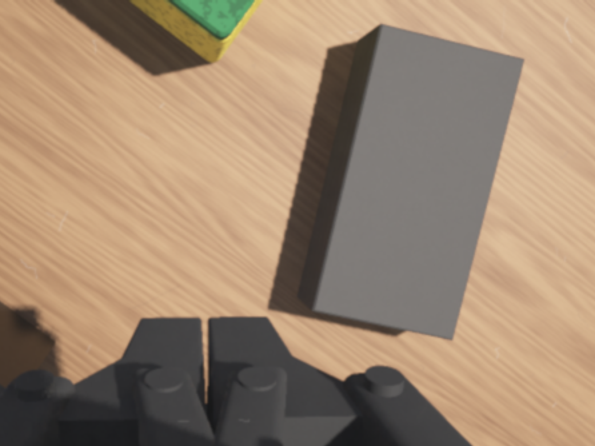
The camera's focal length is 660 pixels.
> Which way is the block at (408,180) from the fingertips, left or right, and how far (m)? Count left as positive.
-0.062
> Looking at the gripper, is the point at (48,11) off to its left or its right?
left
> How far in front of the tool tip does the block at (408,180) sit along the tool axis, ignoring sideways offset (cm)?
9.5
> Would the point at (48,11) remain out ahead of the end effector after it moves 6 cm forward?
Yes.
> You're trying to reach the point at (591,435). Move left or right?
right
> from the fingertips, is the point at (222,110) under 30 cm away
Yes.
